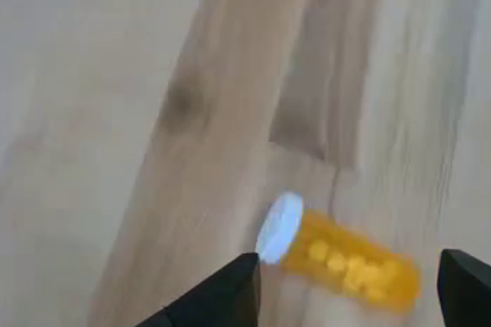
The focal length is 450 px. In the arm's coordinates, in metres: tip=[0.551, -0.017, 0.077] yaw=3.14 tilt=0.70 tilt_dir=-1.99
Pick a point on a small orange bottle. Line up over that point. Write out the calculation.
Small orange bottle: pixel (341, 255)
Going straight down, the gripper lands at: (274, 288)
Gap right in the picture ≈ 0.026 m
Gap up in the picture ≈ 0.013 m
Picture right, in the arm's axes = (cos(yaw), sin(yaw)) = (cos(3.14), sin(3.14)) = (-1.000, 0.002)
Picture up, in the arm's axes = (-sin(yaw), cos(yaw)) = (-0.002, -1.000)
Move = gap right × picture right + gap up × picture up = 0.026 × (-1.000, 0.002) + 0.013 × (-0.002, -1.000) = (-0.026, -0.013) m
Target = tip + move = (0.551, -0.017) + (-0.026, -0.013) = (0.525, -0.030) m
Length of the move = √((-0.026)² + (-0.013)²) = 0.029 m
Lined up already (within 0.02 m)? 0.029 ≥ 0.02, so no
